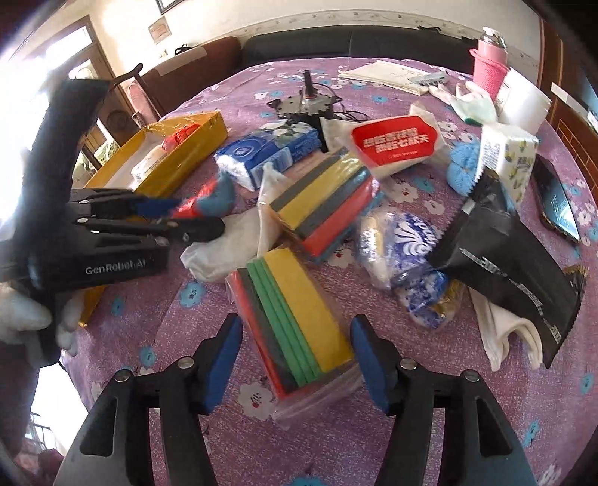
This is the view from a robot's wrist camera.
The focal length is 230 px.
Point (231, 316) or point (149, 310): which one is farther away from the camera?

point (149, 310)

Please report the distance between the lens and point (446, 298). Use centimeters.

10.6

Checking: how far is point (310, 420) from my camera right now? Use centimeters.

10.4

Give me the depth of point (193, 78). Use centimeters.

106.8

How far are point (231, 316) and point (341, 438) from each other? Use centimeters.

9.0

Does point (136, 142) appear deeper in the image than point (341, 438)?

Yes

